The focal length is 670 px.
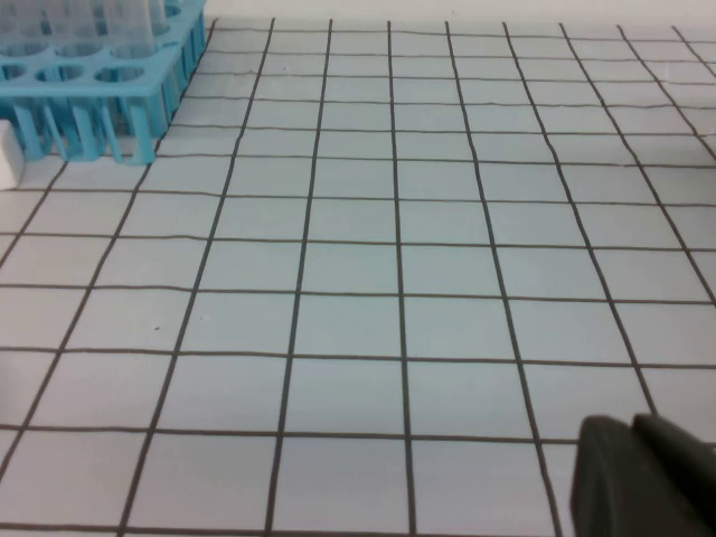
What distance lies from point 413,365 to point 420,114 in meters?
0.218

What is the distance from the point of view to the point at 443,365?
283 millimetres

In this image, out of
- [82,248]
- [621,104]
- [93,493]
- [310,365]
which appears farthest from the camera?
[621,104]

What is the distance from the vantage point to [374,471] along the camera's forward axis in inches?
9.63

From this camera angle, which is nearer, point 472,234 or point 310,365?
point 310,365

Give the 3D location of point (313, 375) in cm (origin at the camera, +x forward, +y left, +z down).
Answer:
(27.7, 1.5, 4.0)

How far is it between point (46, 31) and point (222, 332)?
0.721 feet

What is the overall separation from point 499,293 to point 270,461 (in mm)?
135

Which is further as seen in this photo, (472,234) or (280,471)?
(472,234)

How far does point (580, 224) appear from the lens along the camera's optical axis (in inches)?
14.14

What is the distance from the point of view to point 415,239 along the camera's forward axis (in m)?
0.347

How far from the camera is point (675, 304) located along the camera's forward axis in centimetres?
31.4

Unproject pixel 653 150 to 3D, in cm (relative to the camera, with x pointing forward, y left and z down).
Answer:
(41.8, -18.6, -7.8)

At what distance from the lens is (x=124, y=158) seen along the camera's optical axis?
0.391m

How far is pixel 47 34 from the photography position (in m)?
0.385

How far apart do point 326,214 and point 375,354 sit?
0.102m

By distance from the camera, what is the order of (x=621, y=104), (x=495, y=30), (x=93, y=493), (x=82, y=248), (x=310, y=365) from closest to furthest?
(x=93, y=493) < (x=310, y=365) < (x=82, y=248) < (x=621, y=104) < (x=495, y=30)

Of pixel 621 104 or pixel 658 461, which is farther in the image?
pixel 621 104

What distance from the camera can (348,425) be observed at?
25.9 cm

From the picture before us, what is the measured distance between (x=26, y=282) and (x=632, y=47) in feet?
1.533

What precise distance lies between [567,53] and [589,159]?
15.4 centimetres

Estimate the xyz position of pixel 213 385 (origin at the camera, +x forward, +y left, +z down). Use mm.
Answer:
(272, 55, 43)

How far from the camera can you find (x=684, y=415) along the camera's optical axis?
0.267 m
